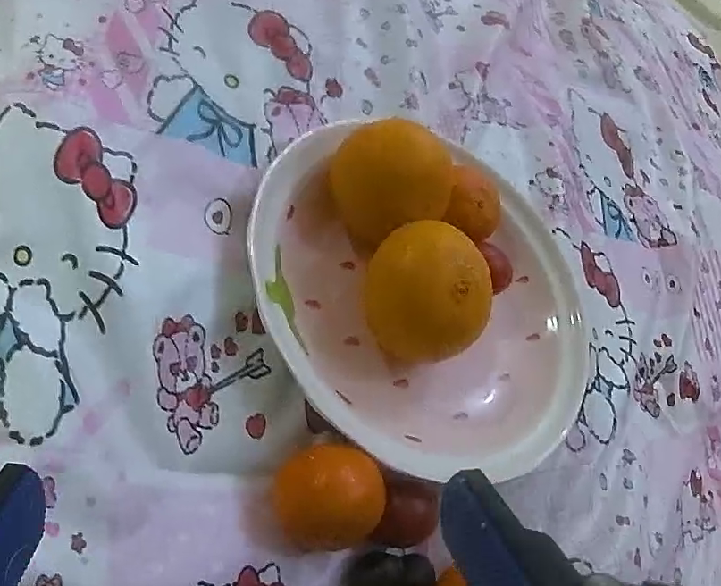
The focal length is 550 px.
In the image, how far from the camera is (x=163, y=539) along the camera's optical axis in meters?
0.172

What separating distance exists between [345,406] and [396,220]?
0.294ft

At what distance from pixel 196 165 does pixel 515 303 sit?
192 millimetres

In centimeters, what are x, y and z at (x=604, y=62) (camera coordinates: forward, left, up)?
(47.6, -25.2, 22.6)

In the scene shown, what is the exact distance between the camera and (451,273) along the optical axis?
0.230 meters

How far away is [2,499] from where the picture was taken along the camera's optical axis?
0.081 m

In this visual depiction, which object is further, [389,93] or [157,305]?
[389,93]

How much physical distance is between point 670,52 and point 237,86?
716 millimetres

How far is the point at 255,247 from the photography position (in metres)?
0.224

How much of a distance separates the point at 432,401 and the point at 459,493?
157 millimetres

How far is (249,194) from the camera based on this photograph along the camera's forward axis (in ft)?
0.841

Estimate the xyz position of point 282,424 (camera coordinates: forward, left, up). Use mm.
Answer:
(220, 31, -54)

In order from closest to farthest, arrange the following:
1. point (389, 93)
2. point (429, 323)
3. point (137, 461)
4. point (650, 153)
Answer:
point (137, 461)
point (429, 323)
point (389, 93)
point (650, 153)

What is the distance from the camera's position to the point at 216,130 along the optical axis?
0.257 m

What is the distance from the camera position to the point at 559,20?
49.2 cm

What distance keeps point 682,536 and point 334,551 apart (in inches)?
10.64

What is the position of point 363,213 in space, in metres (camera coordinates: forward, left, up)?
(0.256, -0.002, 0.037)

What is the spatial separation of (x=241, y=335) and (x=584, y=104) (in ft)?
1.230

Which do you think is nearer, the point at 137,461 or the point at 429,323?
the point at 137,461

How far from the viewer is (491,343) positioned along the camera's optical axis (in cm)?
29.7

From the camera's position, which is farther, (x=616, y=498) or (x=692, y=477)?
(x=692, y=477)

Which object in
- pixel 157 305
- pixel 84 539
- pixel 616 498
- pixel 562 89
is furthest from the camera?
pixel 562 89

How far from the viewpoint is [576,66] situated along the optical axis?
0.468 meters
